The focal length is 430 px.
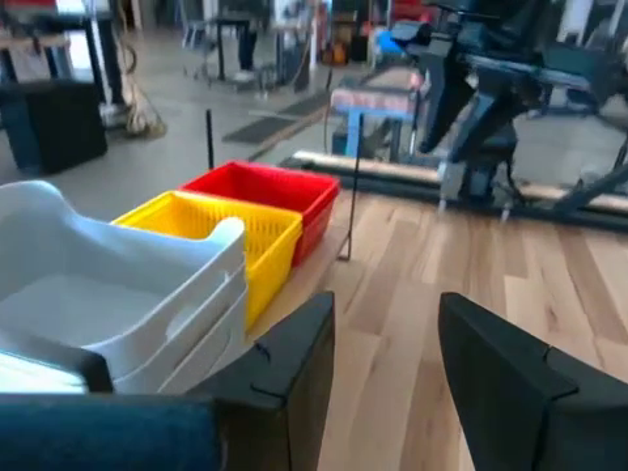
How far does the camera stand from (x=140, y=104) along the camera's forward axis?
13.860 ft

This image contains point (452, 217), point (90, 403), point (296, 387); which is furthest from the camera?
point (452, 217)

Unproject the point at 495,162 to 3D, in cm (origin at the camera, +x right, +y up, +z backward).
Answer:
(29.9, 12.0, -67.2)

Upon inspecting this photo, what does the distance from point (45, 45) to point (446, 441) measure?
4.211 metres

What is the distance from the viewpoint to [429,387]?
1.211 ft

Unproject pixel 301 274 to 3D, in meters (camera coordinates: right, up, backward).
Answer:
(-0.012, -0.040, -0.448)

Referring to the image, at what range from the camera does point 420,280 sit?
0.523 meters

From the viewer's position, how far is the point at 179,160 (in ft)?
11.912

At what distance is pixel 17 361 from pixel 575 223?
74.7 centimetres

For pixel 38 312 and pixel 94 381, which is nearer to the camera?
pixel 94 381

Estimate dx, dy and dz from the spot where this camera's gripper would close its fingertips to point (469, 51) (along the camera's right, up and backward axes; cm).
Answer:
(9.1, 15.3, -18.9)

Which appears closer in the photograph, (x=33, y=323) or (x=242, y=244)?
(x=242, y=244)

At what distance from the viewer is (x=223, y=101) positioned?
5046 mm

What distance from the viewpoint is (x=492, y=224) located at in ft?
2.179

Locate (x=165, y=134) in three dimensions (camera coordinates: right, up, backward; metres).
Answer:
(-1.413, 0.976, -4.239)

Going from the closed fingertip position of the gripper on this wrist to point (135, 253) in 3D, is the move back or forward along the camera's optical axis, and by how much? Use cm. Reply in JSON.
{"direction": "forward", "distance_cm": 21.1}

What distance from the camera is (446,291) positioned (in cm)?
50.3

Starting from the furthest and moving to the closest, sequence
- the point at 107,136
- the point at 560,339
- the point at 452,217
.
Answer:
1. the point at 107,136
2. the point at 452,217
3. the point at 560,339

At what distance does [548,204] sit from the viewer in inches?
27.19

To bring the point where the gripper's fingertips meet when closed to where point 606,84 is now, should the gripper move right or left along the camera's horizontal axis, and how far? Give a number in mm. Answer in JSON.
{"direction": "right", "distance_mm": 185}

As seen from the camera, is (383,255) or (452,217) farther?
(452,217)

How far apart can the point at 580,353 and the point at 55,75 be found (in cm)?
424.7

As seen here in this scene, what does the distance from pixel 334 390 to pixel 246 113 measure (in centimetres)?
477.3

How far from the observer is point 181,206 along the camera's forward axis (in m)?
0.442

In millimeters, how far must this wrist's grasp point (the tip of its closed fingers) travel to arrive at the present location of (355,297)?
385

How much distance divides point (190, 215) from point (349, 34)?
4820 mm

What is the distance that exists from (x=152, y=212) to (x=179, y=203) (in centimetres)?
3.5
